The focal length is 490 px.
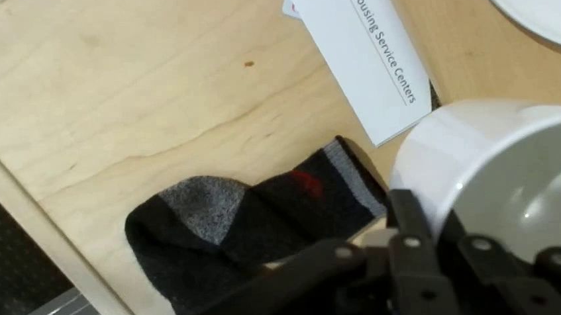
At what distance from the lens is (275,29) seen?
0.336 metres

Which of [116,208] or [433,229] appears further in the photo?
[116,208]

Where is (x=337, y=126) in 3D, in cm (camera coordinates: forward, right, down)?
(35.6, 4.2, -2.3)

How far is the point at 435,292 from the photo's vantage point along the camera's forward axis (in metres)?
0.095

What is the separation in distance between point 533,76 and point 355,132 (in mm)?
128

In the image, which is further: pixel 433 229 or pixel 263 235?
pixel 263 235

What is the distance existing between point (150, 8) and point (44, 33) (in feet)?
0.229

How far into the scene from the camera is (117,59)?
1.123ft

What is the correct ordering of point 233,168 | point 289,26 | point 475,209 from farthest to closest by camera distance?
point 233,168 > point 289,26 > point 475,209

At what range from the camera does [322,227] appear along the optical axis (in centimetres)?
36.9

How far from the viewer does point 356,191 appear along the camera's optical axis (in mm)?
355

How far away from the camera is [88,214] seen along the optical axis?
0.377 m

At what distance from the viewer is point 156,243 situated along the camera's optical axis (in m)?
0.349

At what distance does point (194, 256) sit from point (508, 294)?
0.936 ft

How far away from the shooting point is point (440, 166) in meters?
0.157

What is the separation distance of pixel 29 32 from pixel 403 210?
0.291 meters

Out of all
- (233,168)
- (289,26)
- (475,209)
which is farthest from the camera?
(233,168)

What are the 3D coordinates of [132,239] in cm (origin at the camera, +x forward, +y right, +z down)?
(34.3, -9.9, 5.6)

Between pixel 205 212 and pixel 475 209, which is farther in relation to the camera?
pixel 205 212

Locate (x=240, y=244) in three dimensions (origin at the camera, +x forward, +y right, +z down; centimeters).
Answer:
(34.8, -2.8, 6.2)

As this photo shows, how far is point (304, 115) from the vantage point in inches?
13.91

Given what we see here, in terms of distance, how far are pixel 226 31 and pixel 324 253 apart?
0.818 ft

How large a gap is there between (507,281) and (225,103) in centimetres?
27.5
